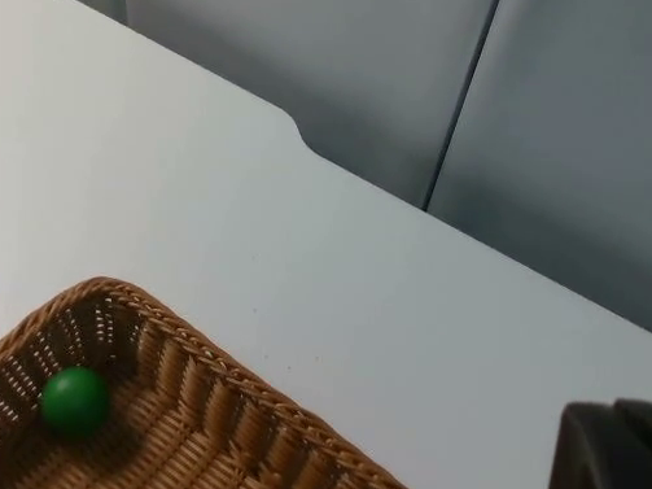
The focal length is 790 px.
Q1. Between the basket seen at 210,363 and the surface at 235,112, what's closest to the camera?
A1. basket seen at 210,363

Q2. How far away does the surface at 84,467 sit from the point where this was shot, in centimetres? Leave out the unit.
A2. 50.8

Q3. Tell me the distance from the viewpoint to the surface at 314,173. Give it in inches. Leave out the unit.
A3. 27.7

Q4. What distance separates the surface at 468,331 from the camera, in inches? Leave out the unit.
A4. 24.5

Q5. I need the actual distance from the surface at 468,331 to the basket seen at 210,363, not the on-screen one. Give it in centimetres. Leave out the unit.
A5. 22.2

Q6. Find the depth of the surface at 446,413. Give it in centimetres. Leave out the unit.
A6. 57.5

